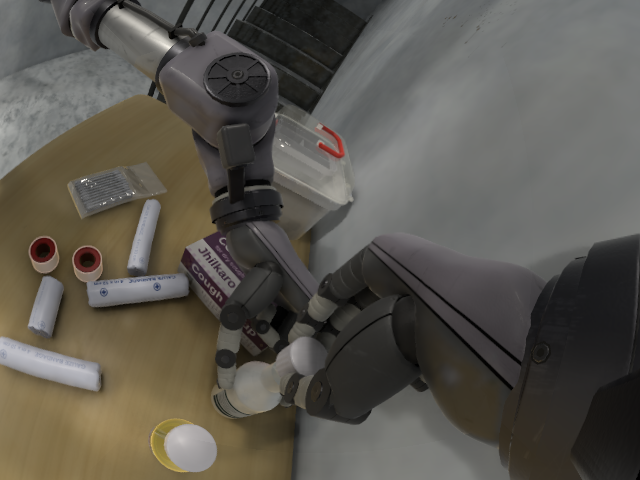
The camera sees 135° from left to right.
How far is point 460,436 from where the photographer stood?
4.72 inches

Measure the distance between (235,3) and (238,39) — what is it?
62.0 cm

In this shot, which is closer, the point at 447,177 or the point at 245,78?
the point at 245,78

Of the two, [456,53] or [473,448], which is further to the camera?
[456,53]

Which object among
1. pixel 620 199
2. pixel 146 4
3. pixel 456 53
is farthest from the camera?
pixel 146 4

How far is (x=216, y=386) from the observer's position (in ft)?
0.75

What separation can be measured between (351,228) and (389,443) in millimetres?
286

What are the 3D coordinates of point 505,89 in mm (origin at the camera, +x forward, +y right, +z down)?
(212, 200, -162)

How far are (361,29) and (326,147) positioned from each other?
110.09 inches

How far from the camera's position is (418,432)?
0.15 m

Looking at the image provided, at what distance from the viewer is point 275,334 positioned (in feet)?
0.78

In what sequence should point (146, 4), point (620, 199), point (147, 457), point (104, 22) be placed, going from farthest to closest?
point (146, 4) → point (147, 457) → point (104, 22) → point (620, 199)

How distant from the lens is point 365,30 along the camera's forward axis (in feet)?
6.26

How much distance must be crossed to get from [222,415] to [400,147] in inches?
16.09

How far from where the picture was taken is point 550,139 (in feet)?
0.49

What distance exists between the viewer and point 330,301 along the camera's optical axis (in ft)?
0.52

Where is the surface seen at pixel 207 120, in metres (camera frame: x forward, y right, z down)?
(0.152, -0.072, -0.076)

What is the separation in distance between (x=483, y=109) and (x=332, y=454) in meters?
0.38

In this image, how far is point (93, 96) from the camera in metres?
1.32

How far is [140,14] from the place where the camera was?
127 mm

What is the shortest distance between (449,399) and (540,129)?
230mm

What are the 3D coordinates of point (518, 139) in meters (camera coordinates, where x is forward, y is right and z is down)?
(0.181, 0.173, -0.088)
